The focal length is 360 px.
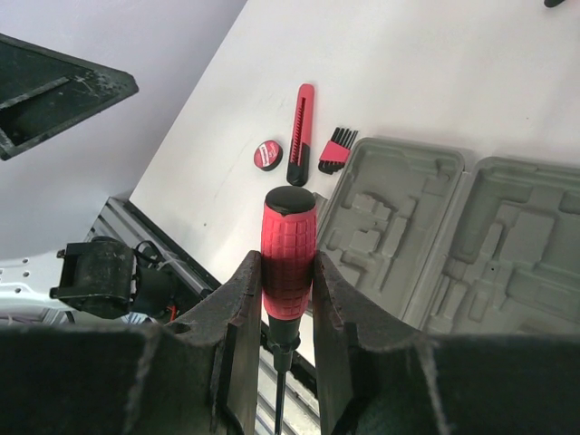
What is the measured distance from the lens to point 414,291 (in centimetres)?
31.8

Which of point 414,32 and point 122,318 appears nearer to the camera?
point 414,32

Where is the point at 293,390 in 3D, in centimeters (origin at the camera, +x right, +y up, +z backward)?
(0.0, -18.0, -36.7)

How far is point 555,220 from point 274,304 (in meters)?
0.259

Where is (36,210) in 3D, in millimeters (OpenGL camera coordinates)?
(-467, 12, -638)

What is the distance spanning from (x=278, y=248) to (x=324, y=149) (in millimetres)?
330

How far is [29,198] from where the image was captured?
623mm

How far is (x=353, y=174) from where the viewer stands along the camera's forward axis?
0.401 metres

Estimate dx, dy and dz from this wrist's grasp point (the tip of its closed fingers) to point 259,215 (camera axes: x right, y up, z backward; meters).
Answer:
(-0.043, 0.020, -0.327)

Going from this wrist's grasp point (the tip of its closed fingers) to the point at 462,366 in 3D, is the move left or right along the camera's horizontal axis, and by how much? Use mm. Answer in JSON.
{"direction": "right", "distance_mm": 18}

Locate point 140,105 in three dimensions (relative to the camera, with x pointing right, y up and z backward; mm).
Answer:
(-298, 218, -685)

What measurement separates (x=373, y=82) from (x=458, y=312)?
0.966 ft

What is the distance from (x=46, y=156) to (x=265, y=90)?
404 millimetres

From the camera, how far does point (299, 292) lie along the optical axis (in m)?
0.141

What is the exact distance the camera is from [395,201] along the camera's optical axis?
36.9 centimetres

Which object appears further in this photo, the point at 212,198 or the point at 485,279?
the point at 212,198

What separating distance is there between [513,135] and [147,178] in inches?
23.16

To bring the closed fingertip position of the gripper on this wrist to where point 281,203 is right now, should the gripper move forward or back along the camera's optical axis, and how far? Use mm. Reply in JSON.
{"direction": "back", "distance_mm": 24}

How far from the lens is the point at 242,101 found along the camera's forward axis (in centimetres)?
58.2

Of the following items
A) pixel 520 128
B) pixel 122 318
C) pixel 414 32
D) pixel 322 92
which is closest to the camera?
pixel 520 128

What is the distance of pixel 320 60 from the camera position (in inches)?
20.20

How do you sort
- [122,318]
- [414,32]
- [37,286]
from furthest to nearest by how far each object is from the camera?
[122,318], [414,32], [37,286]

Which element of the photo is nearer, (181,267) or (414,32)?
(414,32)

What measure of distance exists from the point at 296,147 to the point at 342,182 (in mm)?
100

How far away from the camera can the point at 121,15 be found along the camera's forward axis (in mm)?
605

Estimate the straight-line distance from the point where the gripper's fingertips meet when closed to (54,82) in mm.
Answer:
172

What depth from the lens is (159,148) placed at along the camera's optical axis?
743 millimetres
